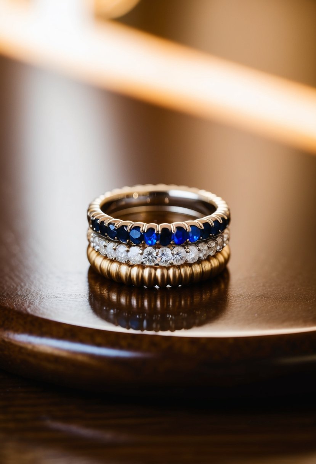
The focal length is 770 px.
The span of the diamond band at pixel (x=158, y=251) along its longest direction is 18 mm.
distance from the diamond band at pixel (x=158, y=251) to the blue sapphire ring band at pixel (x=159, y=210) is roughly 25 mm
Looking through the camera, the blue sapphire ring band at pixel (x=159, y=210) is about 134 mm away.
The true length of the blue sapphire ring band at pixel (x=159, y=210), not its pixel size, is 23 mm.
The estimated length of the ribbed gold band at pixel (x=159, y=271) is 18 mm.
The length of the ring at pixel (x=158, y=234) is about 21 mm.
